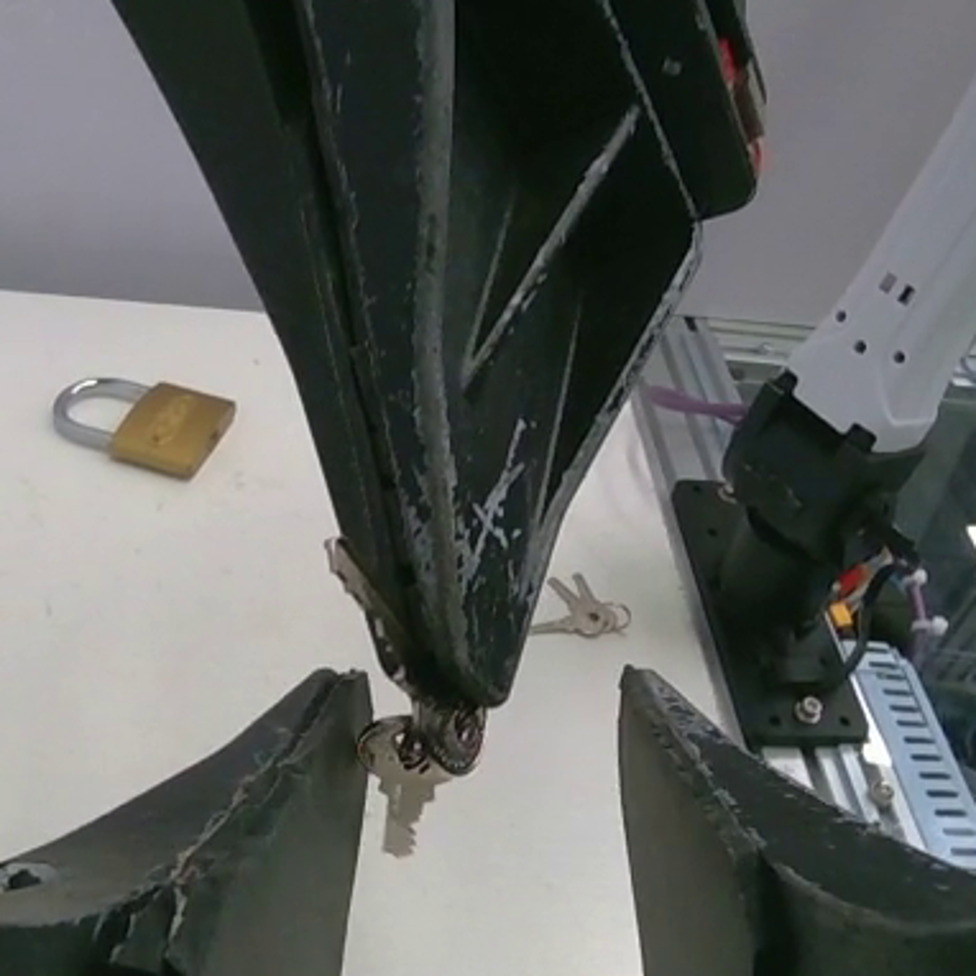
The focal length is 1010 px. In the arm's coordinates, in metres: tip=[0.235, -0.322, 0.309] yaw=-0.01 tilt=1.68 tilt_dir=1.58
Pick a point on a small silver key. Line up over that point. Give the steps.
Small silver key: at (394, 757)
Where the gripper would land: (489, 690)
Offset right in the image ≈ -0.013 m
Offset up in the image ≈ -0.022 m
Image right, in the arm's axes = (cos(yaw), sin(yaw)) = (cos(-0.01), sin(-0.01)) = (1.000, -0.010)
Image up, in the arm's axes = (-sin(yaw), cos(yaw)) = (0.010, 1.000)
Move = offset right * image right + offset up * image up = -0.013 * (1.000, -0.010) + (-0.022) * (0.010, 1.000) = (-0.013, -0.022) m
New position = tip + move = (0.235, -0.322) + (-0.013, -0.022) = (0.222, -0.344) m
Distance to move = sqrt((-0.013)^2 + (-0.022)^2) = 0.026 m
Already lined up (within 0.02 m)? 0.026 >= 0.02, so no
